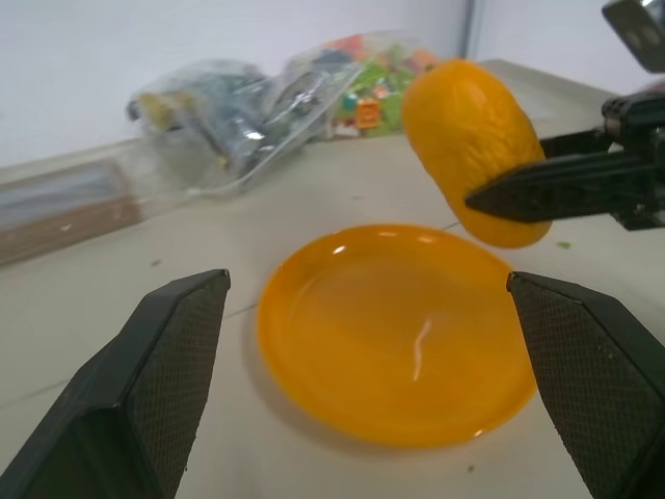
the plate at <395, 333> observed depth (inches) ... 12
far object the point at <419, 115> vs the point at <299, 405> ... point at <299, 405>
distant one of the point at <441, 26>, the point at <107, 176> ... point at <441, 26>
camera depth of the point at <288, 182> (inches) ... 19
